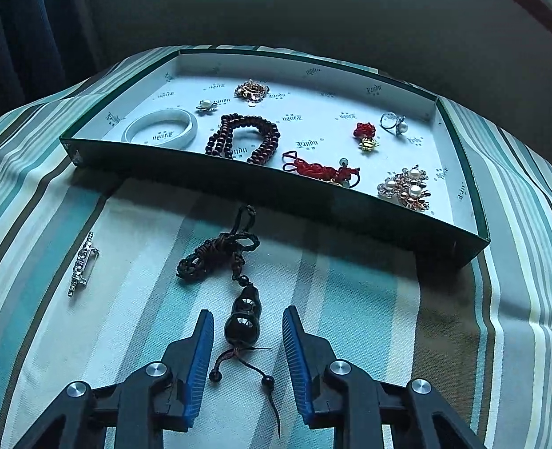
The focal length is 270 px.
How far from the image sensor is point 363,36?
54.1 centimetres

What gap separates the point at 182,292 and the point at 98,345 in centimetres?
5.8

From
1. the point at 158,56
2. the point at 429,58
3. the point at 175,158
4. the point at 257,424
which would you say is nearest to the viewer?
the point at 257,424

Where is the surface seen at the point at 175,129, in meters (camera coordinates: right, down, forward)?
(-0.089, -0.089, 0.226)

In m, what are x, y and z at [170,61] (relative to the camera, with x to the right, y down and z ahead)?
(-0.128, -0.215, 0.286)

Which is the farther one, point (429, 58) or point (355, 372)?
point (429, 58)

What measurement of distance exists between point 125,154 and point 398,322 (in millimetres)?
205

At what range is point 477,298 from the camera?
0.470ft

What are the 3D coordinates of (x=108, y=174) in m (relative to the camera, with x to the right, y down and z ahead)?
(-0.135, -0.044, 0.188)

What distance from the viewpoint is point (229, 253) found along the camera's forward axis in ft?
0.477

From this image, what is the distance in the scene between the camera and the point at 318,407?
0.062m

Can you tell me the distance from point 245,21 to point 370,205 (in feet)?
2.266

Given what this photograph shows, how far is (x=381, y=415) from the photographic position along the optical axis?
0.061 metres

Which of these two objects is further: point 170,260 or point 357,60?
point 357,60

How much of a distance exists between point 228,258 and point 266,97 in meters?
0.198

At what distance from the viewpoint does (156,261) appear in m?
0.147

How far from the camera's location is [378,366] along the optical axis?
0.392ft

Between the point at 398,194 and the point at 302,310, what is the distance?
108 millimetres

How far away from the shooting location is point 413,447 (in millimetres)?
46

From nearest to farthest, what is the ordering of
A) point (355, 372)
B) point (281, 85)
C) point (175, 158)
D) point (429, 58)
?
point (355, 372) < point (175, 158) < point (281, 85) < point (429, 58)

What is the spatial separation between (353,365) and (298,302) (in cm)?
6.5

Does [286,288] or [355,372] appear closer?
[355,372]

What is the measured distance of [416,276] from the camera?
15.1 cm
